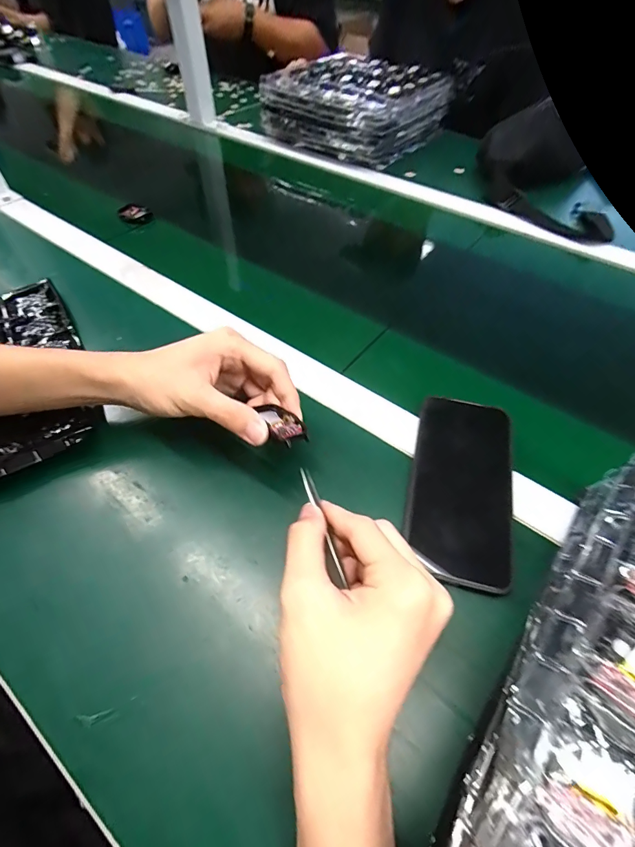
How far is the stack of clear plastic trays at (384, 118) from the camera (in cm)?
75.6
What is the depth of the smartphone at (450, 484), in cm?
31.3
